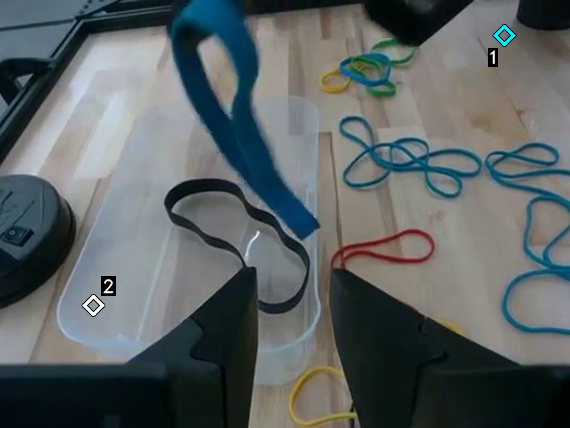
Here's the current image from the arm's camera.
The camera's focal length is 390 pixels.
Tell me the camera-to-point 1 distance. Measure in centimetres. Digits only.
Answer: 47
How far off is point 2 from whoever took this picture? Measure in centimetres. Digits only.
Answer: 28
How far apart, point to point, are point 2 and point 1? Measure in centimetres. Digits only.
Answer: 52
